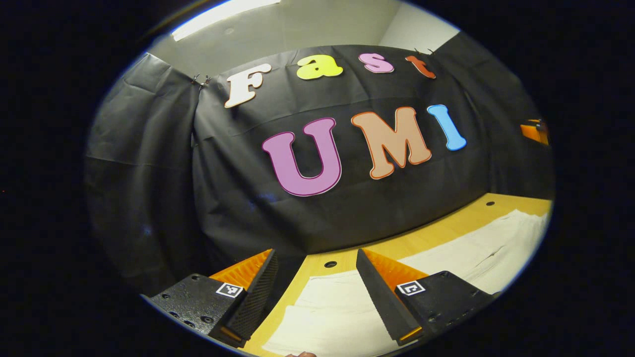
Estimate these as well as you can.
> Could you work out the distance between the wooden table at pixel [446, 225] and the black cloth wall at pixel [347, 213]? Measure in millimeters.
503
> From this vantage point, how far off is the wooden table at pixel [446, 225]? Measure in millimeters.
533
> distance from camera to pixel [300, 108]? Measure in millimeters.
636
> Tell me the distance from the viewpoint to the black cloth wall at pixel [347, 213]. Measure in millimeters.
677
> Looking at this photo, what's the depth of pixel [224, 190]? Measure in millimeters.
684
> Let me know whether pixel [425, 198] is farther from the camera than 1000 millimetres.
no
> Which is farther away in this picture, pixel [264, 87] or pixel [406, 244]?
pixel [264, 87]
